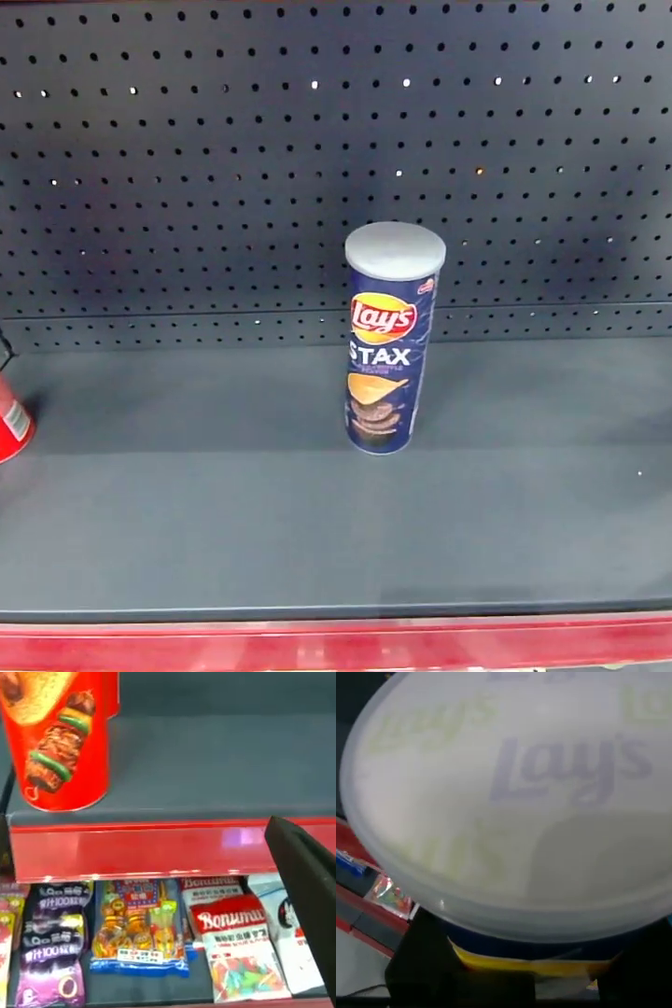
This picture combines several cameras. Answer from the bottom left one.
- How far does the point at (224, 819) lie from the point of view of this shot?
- 23.6 cm
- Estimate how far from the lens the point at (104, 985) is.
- 53.0 cm
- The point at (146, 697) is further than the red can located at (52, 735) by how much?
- 17.6 cm
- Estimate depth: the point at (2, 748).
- 26.9 cm
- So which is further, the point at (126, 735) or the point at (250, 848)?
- The point at (126, 735)
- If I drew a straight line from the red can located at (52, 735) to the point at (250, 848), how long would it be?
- 14.9 cm
